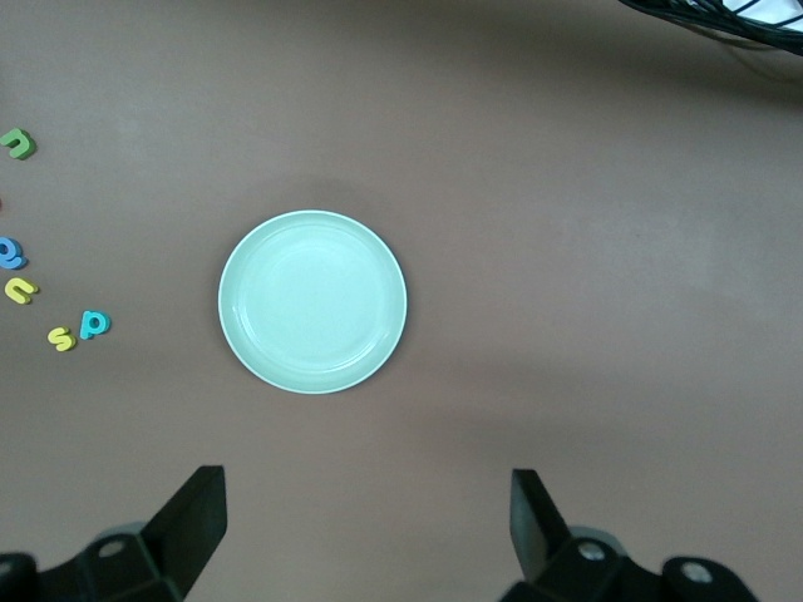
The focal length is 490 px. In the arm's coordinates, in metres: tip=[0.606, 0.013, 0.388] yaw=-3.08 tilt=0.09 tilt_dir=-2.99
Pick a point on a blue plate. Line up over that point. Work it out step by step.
Blue plate: pixel (314, 294)
Going straight down, the gripper lands at: (362, 319)
Error right in the picture: about -0.052 m
Error up in the picture: about 0.030 m
Picture right, in the arm's axes = (cos(yaw), sin(yaw)) = (cos(-3.08), sin(-3.08)) = (-0.998, -0.062)
Picture up, in the arm's axes = (-sin(yaw), cos(yaw)) = (0.062, -0.998)
Move = error right * picture right + error up * picture up = -0.052 * (-0.998, -0.062) + 0.030 * (0.062, -0.998) = (0.054, -0.027) m
New position = tip + move = (0.606, 0.013) + (0.054, -0.027) = (0.660, -0.014) m
Distance to move = sqrt(0.054^2 + (-0.027)^2) = 0.060 m
Lined up already (within 0.02 m)? 0.060 >= 0.02, so no
